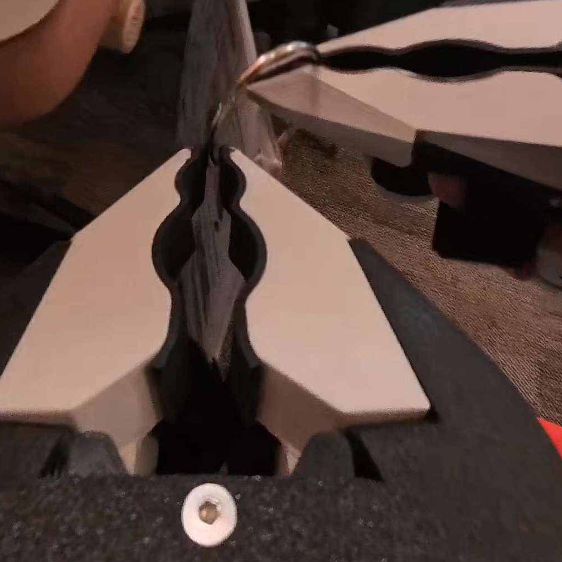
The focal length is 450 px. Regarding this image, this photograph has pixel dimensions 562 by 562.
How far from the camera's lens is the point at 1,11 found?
8.0cm

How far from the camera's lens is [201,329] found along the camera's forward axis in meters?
0.411

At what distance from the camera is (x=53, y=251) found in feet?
0.288

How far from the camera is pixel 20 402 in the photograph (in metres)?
0.064

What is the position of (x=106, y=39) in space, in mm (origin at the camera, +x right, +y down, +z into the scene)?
(-72, -99, 161)

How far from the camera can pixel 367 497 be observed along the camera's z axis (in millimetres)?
58

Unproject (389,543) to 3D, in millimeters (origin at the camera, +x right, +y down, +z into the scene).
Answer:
(11, 27, 55)

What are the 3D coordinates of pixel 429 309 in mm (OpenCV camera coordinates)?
(26, 4, 87)

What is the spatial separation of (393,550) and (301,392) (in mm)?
22

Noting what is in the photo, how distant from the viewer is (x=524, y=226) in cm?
13.8

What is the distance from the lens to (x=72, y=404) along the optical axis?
0.065 meters

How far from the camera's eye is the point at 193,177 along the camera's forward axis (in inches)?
4.63

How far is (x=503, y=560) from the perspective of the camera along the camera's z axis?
0.056 metres
